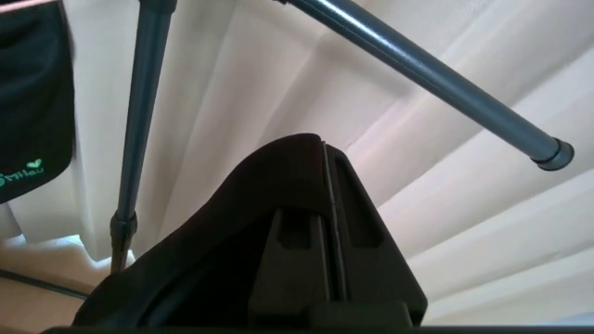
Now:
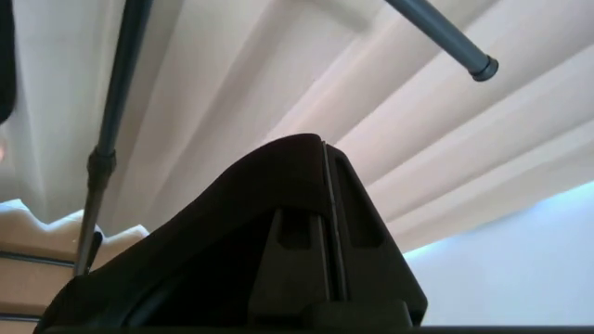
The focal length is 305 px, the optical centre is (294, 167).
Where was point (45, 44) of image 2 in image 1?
[99, 106]
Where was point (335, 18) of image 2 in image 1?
[372, 82]
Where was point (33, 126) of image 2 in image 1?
[87, 176]
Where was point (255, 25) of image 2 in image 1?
[290, 88]
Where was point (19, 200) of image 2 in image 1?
[77, 236]
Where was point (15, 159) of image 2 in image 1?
[75, 201]
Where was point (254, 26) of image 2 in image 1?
[289, 89]
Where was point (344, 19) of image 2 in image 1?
[382, 84]
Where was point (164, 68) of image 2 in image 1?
[199, 129]
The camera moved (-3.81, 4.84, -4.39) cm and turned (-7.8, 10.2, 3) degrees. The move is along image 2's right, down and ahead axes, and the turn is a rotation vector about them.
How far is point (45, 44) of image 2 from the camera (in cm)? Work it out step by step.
Same point in image 1: (99, 106)
Lens distortion: small
Without the rotation = (99, 106) rotated by (7.8, -10.2, -3) degrees = (-4, 62)
Parallax in x = -4 - 45 = -49 px
Pixels from centre = -4 - 294 = -298 px
Depth = (focal length · move right - pixels from centre · move ahead) / parallax = (305 · (-3.81) - (-298) · (-4.39)) / (-49) = (-1162.05 - 1308.22) / (-49) = -2470.27 / (-49) = 50.4 cm
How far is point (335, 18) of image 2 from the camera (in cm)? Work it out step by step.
Same point in image 1: (372, 82)
Lens distortion: small
Without the rotation = (372, 82) rotated by (7.8, -10.2, -3) degrees = (313, 36)
Parallax in x = 313 - 335 = -22 px
Pixels from centre = 313 - 294 = 19 px
Depth = (focal length · move right - pixels from centre · move ahead) / parallax = (305 · (-3.81) - 19 · (-4.39)) / (-22) = (-1162.05 - (-83.41)) / (-22) = -1078.64 / (-22) = 49.0 cm
